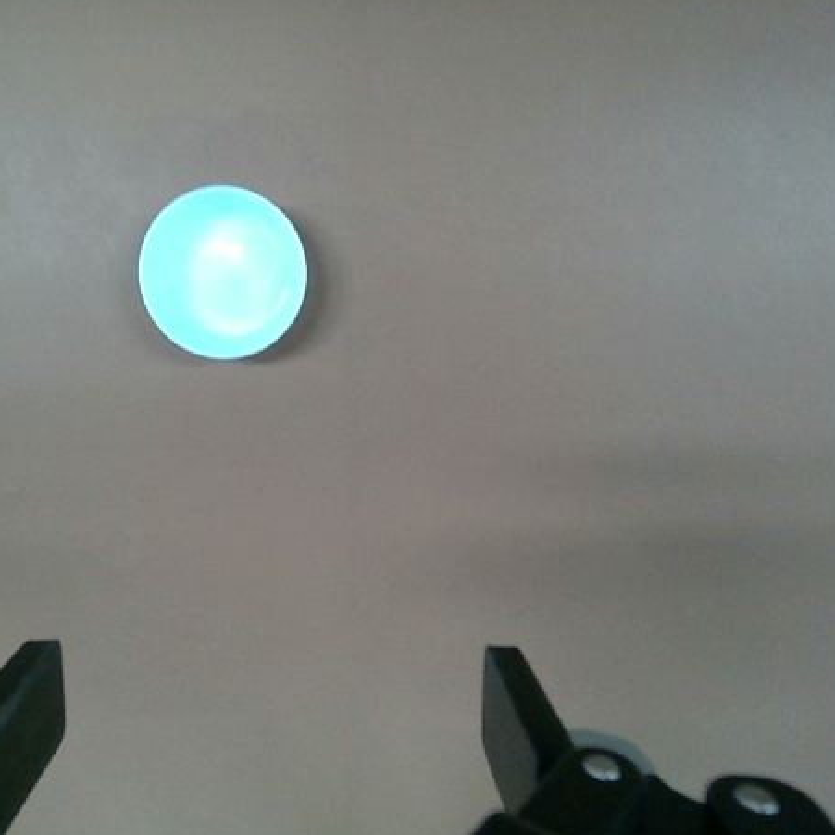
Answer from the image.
Does dragging the blue bowl at (223, 273) leftward take it away from the middle of the image?
yes
Which side of the frame, left or right, holds the blue bowl at (223, 273)?
left
